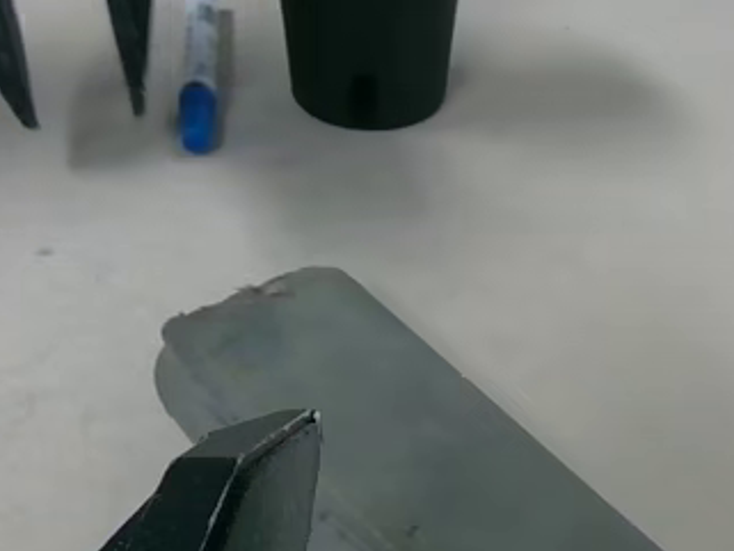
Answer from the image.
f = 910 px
Input: In this image, is the blue-capped white marker seen at (197, 67) over 7 inches away from the camera?
Output: Yes.
Input: In this picture, how far from the camera is the point at (474, 488)? Round it.
Output: 7 inches.
Input: Is the point at (188, 234) less than 5 inches away from where the picture was taken?
Output: No.
